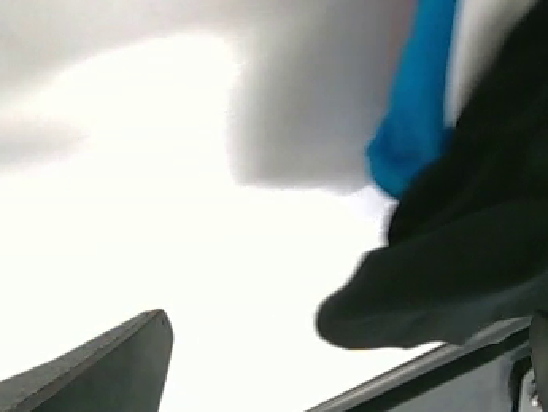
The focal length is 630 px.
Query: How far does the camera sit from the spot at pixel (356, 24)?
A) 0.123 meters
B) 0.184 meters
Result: B
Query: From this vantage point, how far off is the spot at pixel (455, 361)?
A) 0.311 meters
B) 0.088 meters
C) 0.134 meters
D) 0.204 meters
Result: A
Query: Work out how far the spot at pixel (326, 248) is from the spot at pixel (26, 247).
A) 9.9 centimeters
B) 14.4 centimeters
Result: A
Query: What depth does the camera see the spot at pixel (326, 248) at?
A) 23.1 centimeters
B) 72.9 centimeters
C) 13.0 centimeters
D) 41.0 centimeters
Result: A
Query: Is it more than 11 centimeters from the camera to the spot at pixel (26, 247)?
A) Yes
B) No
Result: A
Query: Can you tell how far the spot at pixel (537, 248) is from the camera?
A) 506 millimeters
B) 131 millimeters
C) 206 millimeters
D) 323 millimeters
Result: B
